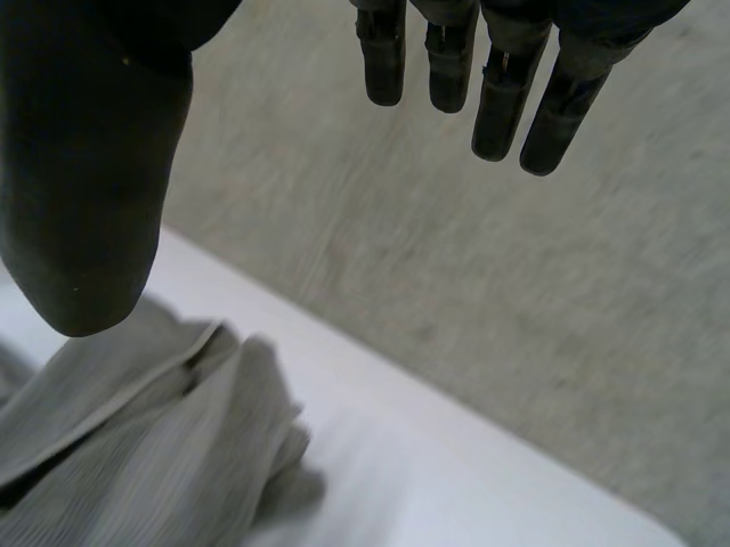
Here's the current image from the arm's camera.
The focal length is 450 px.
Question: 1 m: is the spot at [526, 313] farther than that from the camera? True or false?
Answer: False

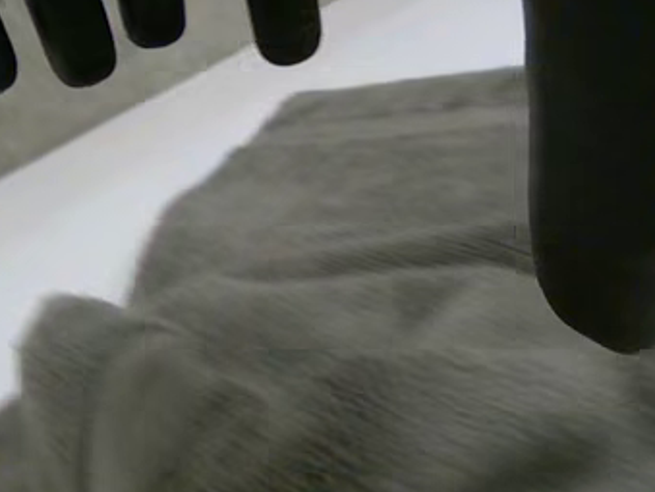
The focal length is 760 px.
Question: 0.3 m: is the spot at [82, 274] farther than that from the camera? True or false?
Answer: True

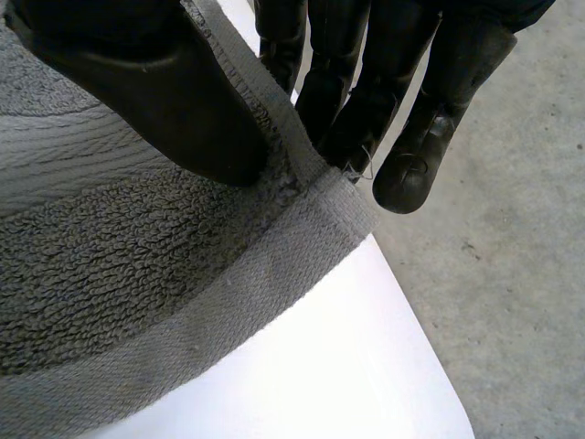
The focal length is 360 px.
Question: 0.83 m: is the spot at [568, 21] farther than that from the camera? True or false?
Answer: False

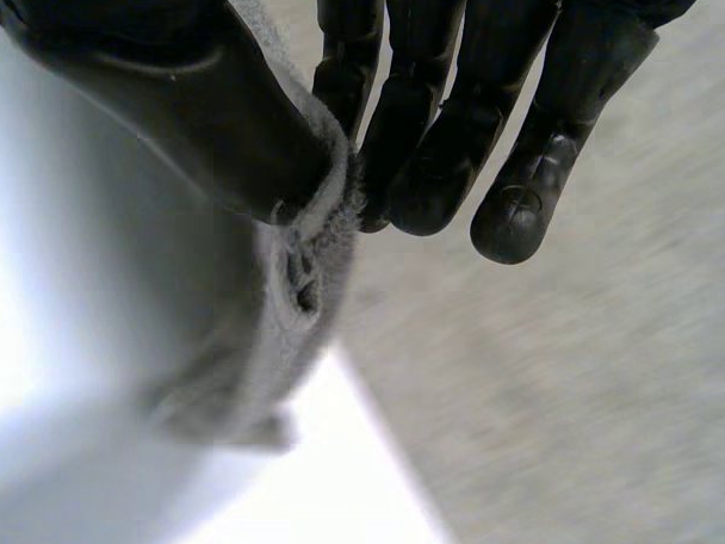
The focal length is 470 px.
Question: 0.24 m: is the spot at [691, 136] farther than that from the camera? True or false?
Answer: True

